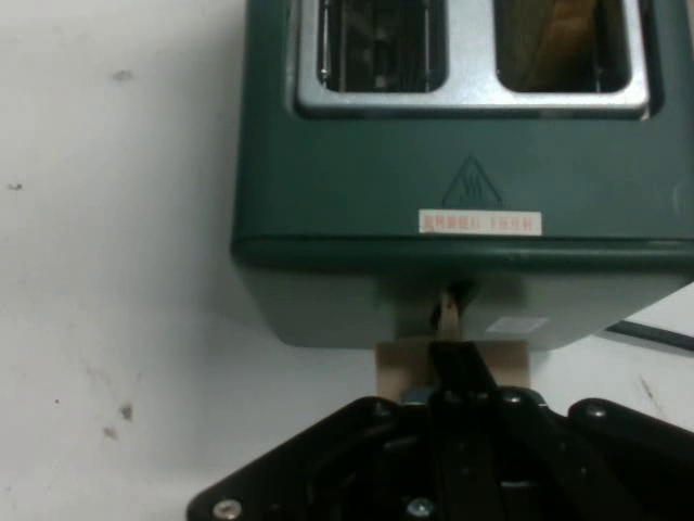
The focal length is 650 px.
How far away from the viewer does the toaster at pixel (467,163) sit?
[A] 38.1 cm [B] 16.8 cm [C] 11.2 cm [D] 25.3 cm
[B] 16.8 cm
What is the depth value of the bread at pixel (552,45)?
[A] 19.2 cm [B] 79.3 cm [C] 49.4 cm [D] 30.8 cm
[A] 19.2 cm
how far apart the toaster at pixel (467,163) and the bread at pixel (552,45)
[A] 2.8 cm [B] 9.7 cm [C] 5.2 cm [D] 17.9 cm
[C] 5.2 cm
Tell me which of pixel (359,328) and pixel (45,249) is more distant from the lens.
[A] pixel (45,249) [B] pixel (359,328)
[A] pixel (45,249)
